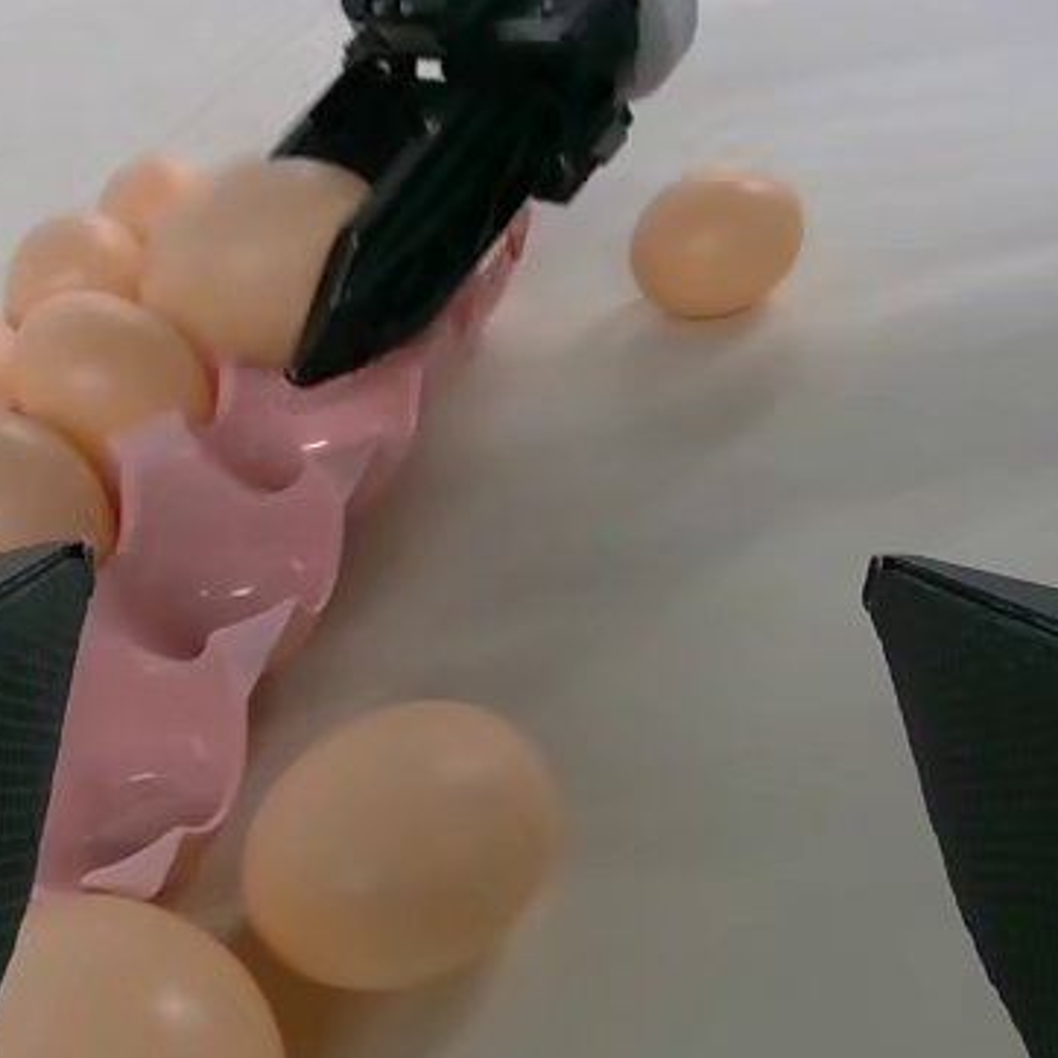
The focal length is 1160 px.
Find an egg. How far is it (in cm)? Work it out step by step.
Location: (396, 851)
Edge pixels: (251, 922), (547, 774)
Span in pixels = √((547 - 251)² + (922 - 774)²) = 331 px
True span ≈ 5.1 cm
Distance = focal length · true span / span in pixels = 1160 · 5.1 / 331 = 17.9 cm
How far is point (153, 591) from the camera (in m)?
0.216
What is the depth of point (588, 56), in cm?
23.1
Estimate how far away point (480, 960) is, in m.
0.183
